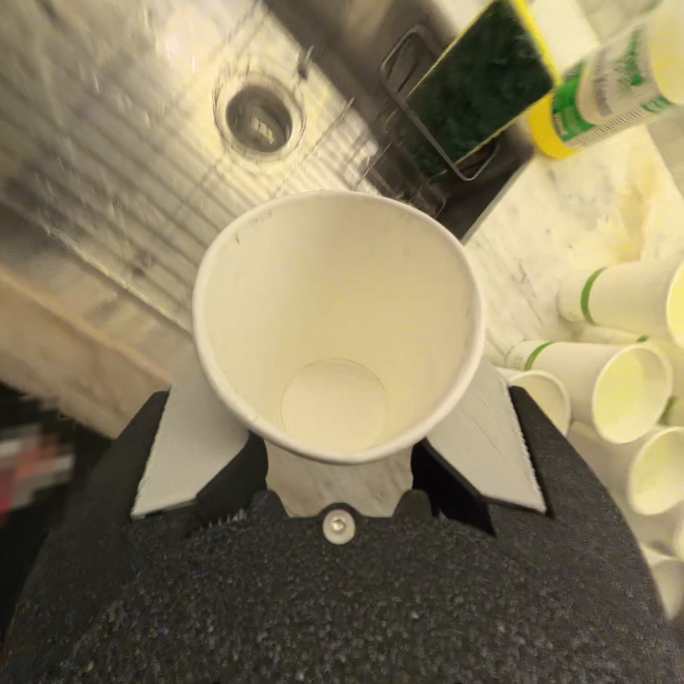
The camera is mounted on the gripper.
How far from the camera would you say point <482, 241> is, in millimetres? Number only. 314
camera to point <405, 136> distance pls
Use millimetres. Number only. 348
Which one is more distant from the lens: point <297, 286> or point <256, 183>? point <256, 183>
